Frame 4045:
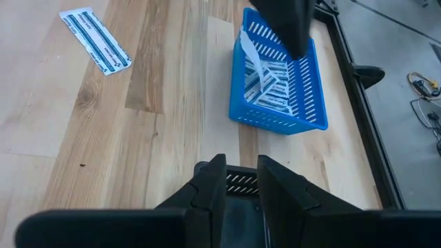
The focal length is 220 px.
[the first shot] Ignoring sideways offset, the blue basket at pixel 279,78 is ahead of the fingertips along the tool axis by twenty-four centimetres.
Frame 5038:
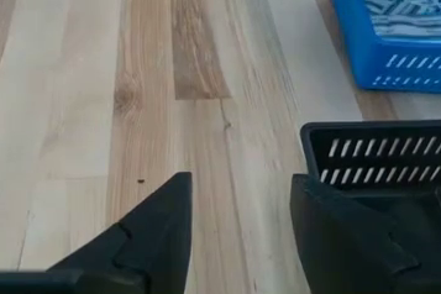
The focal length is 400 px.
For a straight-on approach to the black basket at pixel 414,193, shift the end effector twelve centimetres right and seven centimetres down.
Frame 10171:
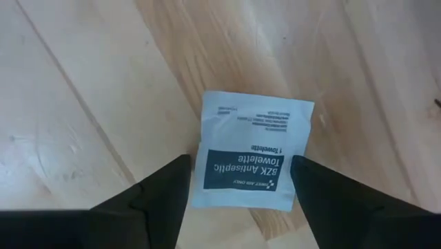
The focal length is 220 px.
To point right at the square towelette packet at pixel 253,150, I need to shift zero centimetres right and one centimetre up.
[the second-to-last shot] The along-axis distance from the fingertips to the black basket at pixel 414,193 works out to twelve centimetres.
